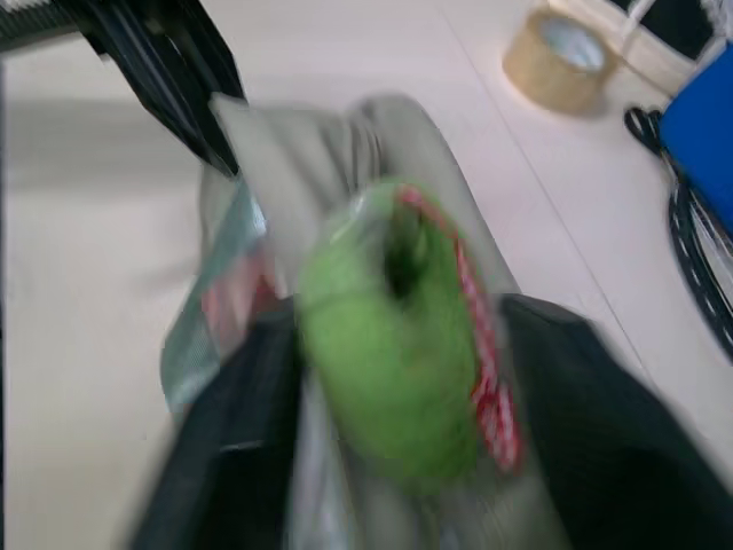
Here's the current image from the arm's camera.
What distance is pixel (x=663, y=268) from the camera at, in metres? 0.372 metres
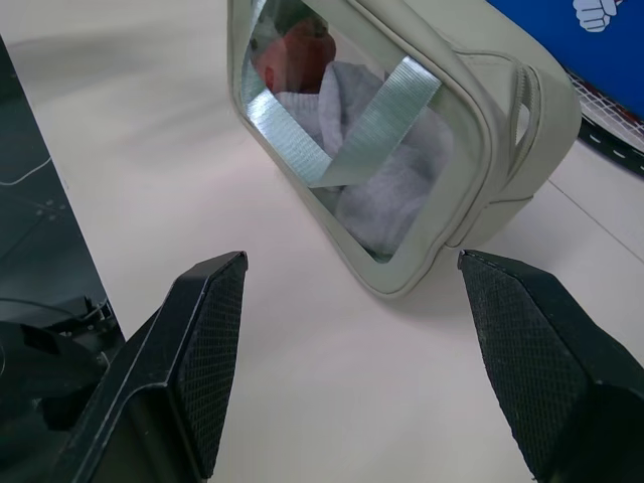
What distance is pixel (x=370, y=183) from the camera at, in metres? 0.246 metres
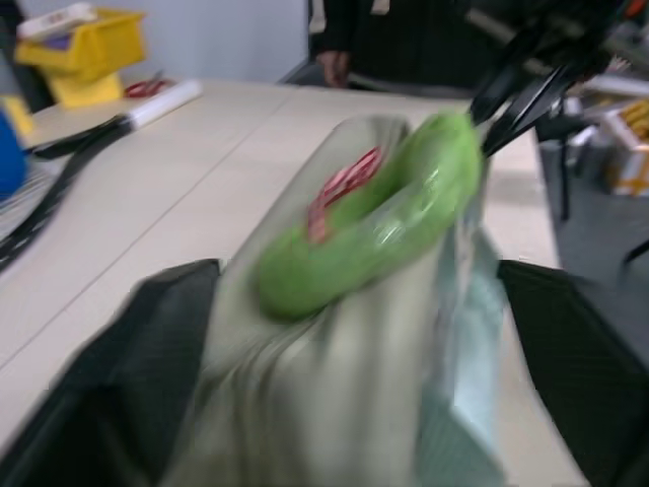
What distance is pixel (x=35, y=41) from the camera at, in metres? 0.588 metres
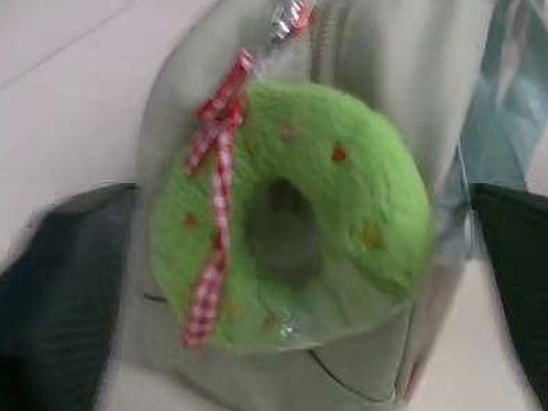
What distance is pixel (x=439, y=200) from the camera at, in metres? 0.115 metres
